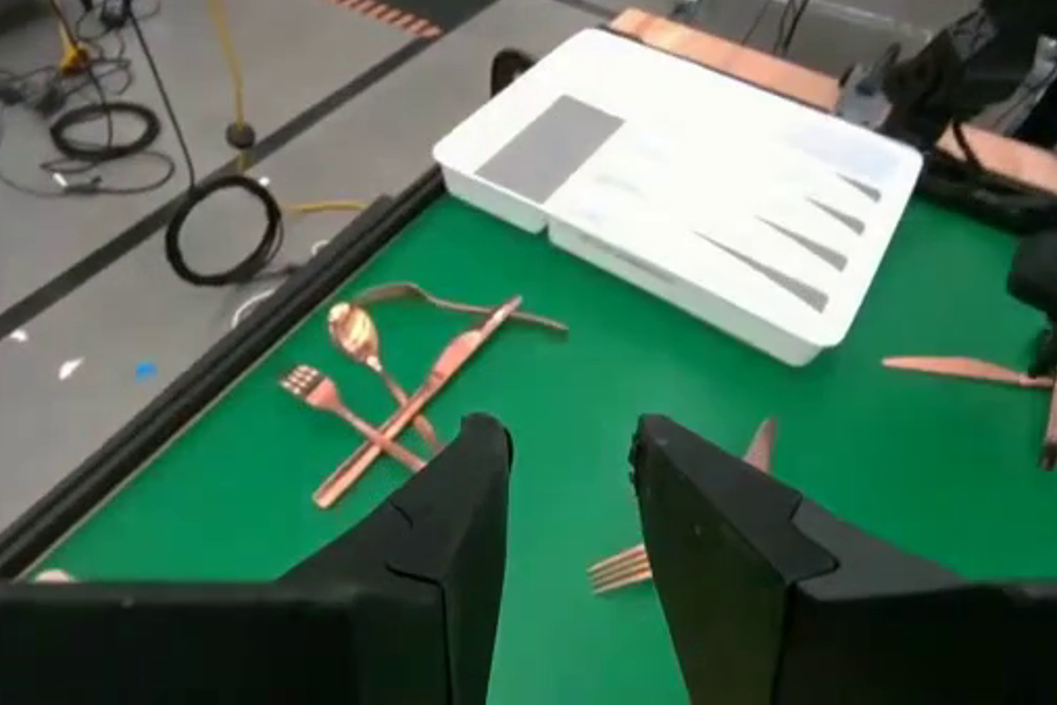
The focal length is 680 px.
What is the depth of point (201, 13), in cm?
251.6
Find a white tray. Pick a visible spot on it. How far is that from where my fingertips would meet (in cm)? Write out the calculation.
Where the fingertips would meet: pixel (570, 455), depth ≈ 11.0 cm
White tray: pixel (691, 174), depth ≈ 66.4 cm
Forward = object depth − fingertip depth = 66.4 − 11.0 = 55.4 cm
Right of the fingertips ≈ 17.0 cm
Down from the fingertips ≈ -17.9 cm
Straight-line distance = √(forward² + right² + down²) = √(55.4² + 17.0² + (-17.9)²) = 60.7 cm
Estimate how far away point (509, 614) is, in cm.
41.8
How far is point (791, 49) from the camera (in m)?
2.358
